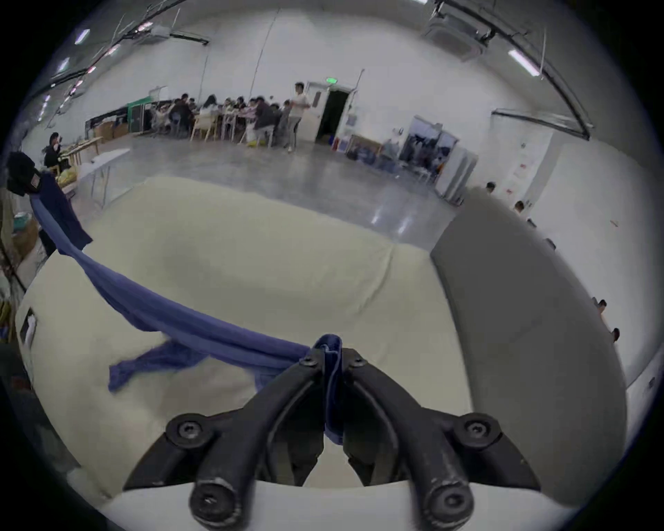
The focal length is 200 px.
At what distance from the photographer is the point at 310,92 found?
4575 millimetres

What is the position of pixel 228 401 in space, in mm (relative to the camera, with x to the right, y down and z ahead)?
(-232, 304, 331)

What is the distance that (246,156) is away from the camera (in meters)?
3.10

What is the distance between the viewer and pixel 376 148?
16.760 ft

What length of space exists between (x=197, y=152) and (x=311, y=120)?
397.7cm

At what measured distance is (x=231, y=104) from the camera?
4.06 meters

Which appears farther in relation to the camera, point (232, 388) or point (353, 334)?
point (353, 334)

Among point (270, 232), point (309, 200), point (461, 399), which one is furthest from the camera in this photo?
point (309, 200)

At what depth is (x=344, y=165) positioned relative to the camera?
4.43 metres

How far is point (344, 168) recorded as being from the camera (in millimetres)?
4166

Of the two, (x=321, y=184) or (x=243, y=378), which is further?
(x=321, y=184)

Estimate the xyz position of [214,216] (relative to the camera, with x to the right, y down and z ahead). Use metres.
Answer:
(-0.545, -0.230, 0.794)

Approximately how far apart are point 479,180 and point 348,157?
472.2 centimetres

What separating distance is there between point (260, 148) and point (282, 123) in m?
0.85

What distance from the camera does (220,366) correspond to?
38.3 centimetres

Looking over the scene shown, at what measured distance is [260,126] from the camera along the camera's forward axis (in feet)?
11.16

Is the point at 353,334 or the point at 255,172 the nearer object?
the point at 353,334

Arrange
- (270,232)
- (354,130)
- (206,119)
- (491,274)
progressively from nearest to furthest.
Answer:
(491,274) < (270,232) < (206,119) < (354,130)

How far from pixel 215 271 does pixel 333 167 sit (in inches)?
157.06

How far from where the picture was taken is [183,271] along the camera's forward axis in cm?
53.6

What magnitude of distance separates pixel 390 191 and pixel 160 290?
411.6cm

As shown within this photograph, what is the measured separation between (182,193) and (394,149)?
5.95 meters

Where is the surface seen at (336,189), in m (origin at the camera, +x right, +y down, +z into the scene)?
(0.072, -1.173, 2.887)
